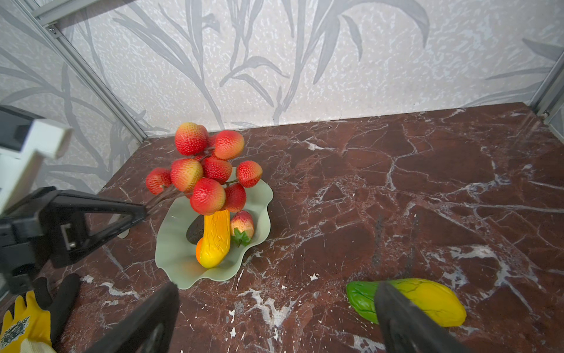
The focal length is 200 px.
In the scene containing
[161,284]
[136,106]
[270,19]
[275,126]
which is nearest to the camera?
[161,284]

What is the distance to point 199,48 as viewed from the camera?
1.760ft

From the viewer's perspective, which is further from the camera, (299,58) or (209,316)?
(299,58)

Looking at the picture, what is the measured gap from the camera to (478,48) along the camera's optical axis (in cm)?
40.0

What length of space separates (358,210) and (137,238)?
49.1 cm

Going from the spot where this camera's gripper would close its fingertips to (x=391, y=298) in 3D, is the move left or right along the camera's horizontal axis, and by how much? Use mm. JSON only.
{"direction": "right", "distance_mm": 49}

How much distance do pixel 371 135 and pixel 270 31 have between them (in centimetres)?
33.2

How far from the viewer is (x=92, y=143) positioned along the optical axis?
2.270ft

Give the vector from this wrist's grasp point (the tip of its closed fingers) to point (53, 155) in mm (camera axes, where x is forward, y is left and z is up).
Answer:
(96, 211, 71)

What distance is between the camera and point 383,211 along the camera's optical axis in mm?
352

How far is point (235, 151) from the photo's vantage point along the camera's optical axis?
0.261 m

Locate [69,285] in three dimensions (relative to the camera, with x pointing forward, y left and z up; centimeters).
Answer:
(41.2, 42.6, -21.0)

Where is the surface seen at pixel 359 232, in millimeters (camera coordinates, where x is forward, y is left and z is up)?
(340, -146, -88)

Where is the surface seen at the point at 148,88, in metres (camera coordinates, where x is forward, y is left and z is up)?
(0.668, 0.425, 0.279)

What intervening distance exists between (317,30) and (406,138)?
0.981 feet

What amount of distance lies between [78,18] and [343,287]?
35.18 inches

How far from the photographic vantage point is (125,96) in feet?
2.350

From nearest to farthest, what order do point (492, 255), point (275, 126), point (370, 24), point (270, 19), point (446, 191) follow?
1. point (492, 255)
2. point (446, 191)
3. point (370, 24)
4. point (270, 19)
5. point (275, 126)

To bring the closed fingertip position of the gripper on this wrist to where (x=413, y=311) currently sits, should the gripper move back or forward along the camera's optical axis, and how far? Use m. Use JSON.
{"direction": "back", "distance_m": 0.023}

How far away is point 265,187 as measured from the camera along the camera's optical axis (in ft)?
1.260

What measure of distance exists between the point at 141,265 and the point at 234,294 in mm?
229

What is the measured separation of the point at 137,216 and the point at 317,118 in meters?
0.503

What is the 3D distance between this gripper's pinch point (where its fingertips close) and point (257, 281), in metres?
0.265

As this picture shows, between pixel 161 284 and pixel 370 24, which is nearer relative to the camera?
pixel 161 284

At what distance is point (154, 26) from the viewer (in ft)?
1.711

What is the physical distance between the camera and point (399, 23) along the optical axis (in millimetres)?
404

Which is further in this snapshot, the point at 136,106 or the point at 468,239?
the point at 136,106
